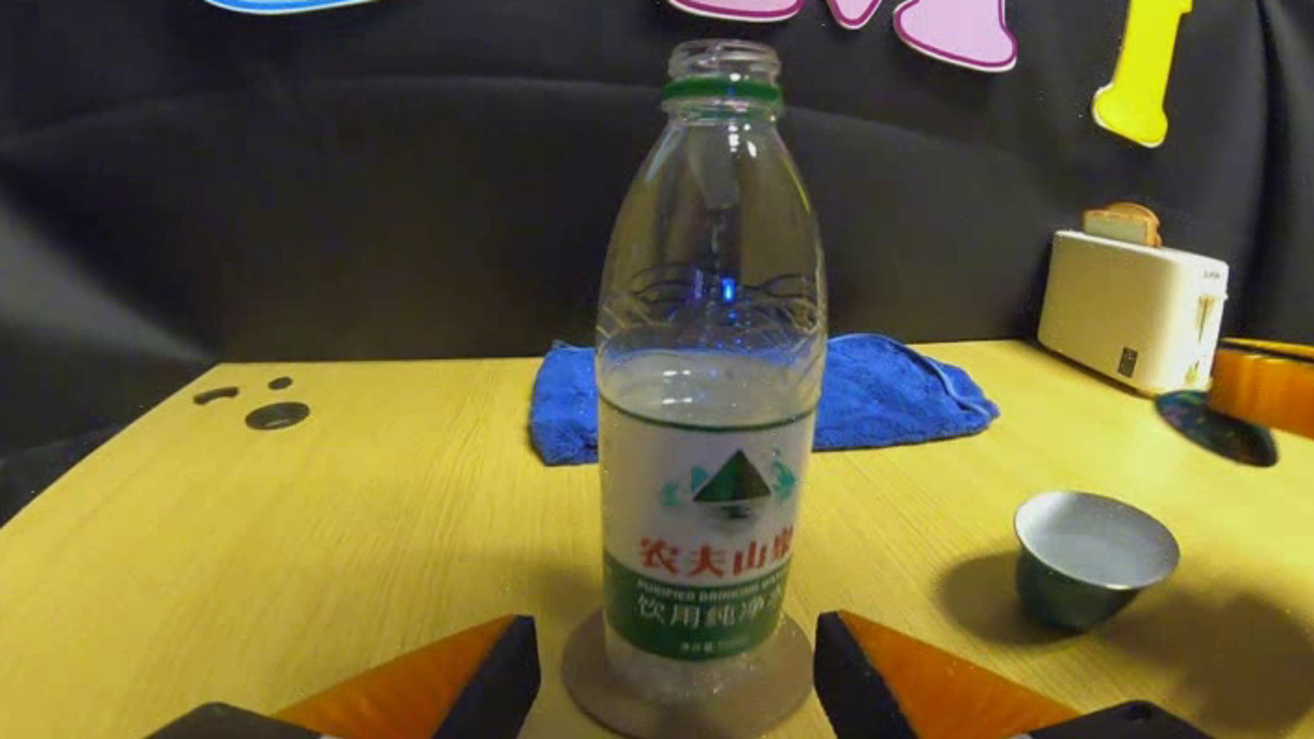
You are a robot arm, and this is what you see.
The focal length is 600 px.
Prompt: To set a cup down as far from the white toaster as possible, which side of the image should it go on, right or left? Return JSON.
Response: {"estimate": "left"}

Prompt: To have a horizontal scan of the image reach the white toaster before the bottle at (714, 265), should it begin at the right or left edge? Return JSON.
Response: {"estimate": "right"}

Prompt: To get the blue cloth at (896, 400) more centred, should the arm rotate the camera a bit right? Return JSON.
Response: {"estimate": "yes"}

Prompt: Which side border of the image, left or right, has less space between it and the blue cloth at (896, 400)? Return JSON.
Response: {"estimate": "right"}

